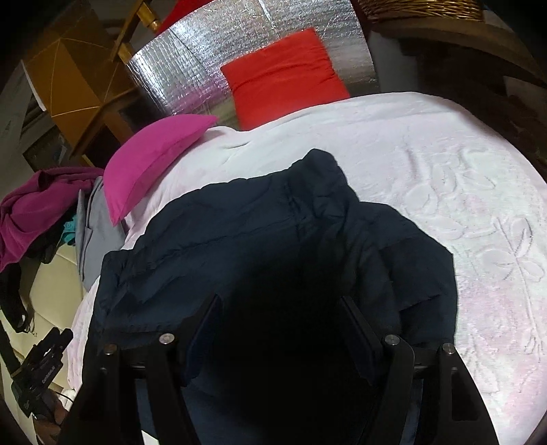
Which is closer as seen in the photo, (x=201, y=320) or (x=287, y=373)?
(x=201, y=320)

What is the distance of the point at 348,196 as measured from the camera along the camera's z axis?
6.98 inches

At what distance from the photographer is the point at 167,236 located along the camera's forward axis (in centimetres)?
23.5

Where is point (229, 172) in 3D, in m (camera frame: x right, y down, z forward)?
(-0.104, -0.151, 0.441)

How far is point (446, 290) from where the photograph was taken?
10.2 cm

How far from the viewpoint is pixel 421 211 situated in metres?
0.191

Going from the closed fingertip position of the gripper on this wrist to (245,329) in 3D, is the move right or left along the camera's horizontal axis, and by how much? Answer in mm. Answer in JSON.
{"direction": "left", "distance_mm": 24}

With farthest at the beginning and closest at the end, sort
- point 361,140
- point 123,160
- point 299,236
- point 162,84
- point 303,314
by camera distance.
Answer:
point 162,84 → point 123,160 → point 361,140 → point 299,236 → point 303,314

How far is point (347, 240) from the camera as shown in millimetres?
155

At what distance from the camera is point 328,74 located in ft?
1.623

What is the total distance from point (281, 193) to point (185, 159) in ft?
1.340

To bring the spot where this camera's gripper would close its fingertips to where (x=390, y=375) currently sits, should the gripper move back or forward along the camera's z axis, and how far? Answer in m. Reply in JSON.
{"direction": "back", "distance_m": 0.077}

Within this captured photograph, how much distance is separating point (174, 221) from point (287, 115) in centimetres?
48.4

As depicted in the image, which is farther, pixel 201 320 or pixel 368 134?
pixel 368 134

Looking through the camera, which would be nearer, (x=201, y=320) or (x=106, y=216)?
(x=201, y=320)

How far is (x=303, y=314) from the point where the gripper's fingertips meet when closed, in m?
0.024

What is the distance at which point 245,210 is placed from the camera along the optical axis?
0.712 feet

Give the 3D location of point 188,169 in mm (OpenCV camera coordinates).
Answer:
(-228, -184, 487)

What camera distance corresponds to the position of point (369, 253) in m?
0.141

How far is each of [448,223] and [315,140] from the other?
28.4cm

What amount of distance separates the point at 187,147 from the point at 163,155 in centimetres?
6.8

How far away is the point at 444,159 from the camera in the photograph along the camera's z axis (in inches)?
8.45

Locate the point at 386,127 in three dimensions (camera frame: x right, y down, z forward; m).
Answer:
(0.204, -0.212, 0.312)

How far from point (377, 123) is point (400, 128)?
52 millimetres

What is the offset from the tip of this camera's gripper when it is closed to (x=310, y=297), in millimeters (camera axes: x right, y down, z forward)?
(23, 3, 14)

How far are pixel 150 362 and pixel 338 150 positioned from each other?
35.8 cm

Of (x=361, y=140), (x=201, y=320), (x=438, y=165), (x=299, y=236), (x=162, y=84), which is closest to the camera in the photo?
(x=201, y=320)
